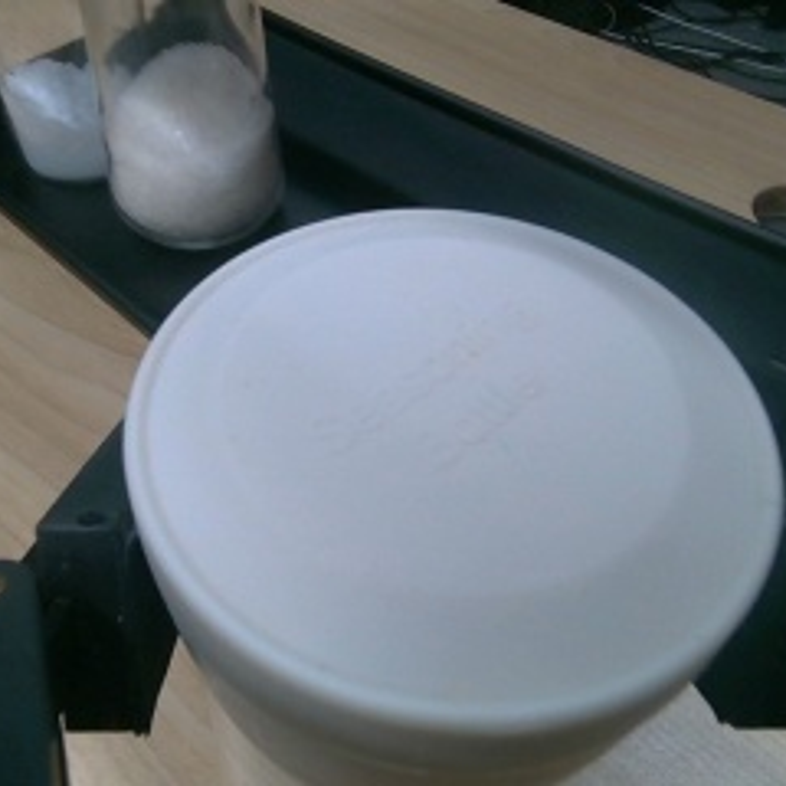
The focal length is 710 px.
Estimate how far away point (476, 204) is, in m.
0.289
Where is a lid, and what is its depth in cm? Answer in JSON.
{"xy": [453, 450], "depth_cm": 6.9}
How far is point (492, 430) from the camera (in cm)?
7.1
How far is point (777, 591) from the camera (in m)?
0.072
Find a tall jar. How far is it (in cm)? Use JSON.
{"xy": [178, 126], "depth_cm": 22.8}
